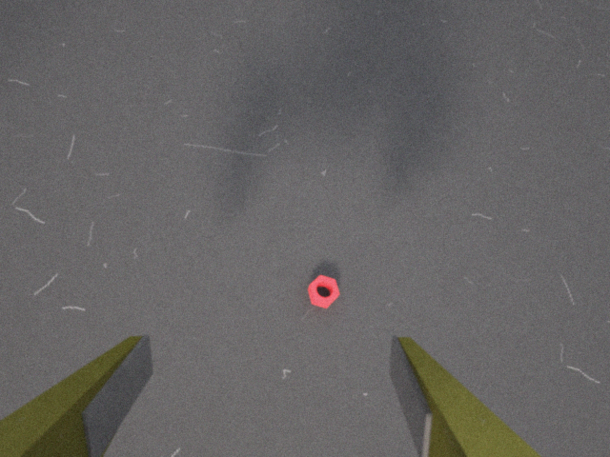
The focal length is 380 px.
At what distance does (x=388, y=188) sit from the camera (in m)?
0.228

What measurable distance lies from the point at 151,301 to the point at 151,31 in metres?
0.192

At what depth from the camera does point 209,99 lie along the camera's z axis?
241 mm

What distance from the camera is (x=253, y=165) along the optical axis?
22.2 centimetres

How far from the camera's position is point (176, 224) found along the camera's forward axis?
0.650 ft

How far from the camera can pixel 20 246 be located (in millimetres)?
182

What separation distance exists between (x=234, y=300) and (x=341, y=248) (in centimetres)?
6.2

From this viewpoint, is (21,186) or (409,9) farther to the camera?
(409,9)

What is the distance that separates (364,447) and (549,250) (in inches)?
6.10

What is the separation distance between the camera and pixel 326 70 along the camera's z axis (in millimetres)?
269

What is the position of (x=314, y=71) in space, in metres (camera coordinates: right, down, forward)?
(0.006, -0.109, 0.266)

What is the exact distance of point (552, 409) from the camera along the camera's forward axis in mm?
180

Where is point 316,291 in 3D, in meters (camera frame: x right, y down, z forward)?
(0.006, 0.032, 0.191)

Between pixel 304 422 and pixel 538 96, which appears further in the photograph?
pixel 538 96

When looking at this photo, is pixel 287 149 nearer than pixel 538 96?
Yes

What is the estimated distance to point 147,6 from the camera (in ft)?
0.899

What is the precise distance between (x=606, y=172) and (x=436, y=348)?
0.187 m
